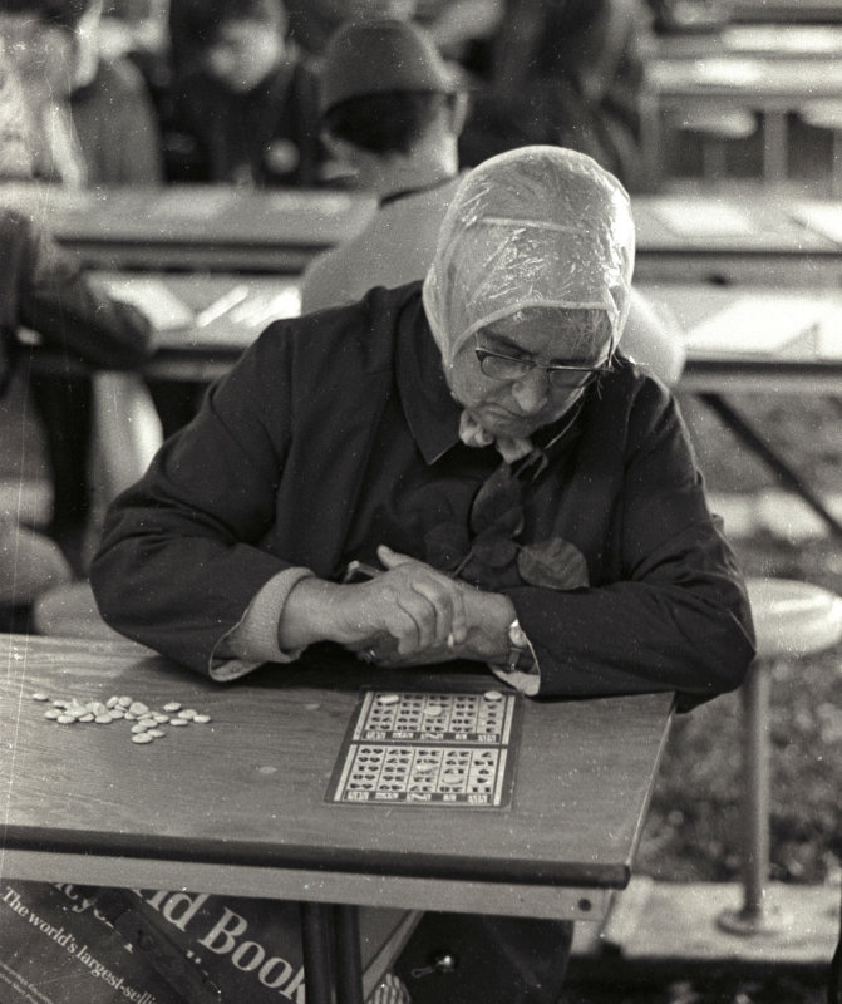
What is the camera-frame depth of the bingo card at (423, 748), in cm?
317.3
